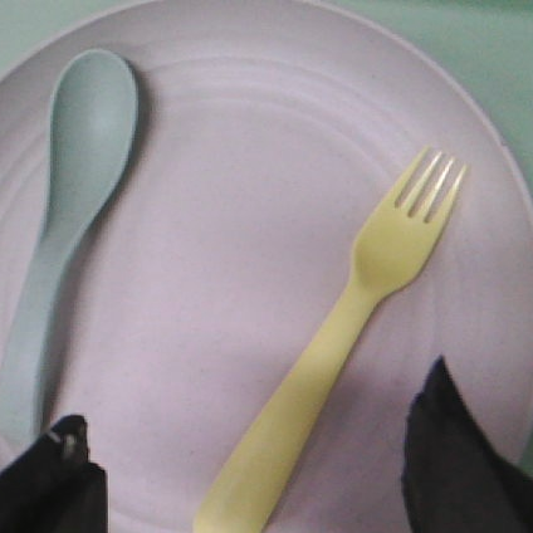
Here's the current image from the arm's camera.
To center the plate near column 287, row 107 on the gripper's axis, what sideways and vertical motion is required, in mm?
It's 16 millimeters to the right and 51 millimeters up in the gripper's frame.
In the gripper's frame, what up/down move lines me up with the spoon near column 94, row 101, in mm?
In the gripper frame, the vertical correction needed to align with the spoon near column 94, row 101 is 54 millimeters up.
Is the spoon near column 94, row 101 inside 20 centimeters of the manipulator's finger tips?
yes
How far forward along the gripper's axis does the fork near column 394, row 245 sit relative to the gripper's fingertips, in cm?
Still 11.8 centimeters.
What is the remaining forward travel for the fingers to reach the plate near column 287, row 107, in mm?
158 millimeters.
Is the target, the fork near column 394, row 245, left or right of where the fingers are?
Right!
